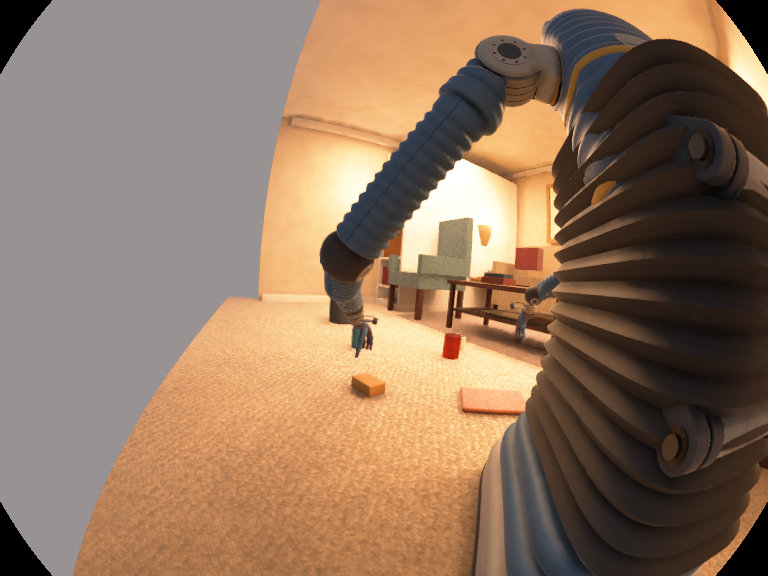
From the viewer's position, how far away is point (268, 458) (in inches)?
22.27

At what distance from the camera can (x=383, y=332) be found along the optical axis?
220.1 centimetres

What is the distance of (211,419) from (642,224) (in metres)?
1.079

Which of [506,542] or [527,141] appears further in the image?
[527,141]

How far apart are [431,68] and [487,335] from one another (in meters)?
2.735

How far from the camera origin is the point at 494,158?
398.6 cm

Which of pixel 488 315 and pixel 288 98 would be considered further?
pixel 288 98

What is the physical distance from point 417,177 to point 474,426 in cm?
83.1

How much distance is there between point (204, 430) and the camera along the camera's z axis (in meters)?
0.602

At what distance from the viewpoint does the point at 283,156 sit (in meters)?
3.176

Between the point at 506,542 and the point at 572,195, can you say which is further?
the point at 572,195

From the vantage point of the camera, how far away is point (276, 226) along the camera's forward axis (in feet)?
10.709

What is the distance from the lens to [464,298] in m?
3.870

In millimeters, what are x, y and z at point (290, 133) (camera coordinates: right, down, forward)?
(-1331, -2200, 3166)

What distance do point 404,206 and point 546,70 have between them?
385 mm

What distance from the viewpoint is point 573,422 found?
25.8 centimetres

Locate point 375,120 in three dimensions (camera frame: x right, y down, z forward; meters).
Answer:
(-0.121, -2.381, 3.247)

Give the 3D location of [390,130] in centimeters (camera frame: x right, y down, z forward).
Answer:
(9.8, -238.3, 352.1)

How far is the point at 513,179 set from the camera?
4444mm

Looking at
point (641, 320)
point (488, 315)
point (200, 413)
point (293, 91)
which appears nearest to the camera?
point (641, 320)

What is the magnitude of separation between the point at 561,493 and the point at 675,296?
0.265 meters

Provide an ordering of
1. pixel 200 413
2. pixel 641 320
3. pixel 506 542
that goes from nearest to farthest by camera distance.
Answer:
1. pixel 641 320
2. pixel 506 542
3. pixel 200 413

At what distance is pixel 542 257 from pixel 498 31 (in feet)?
9.070
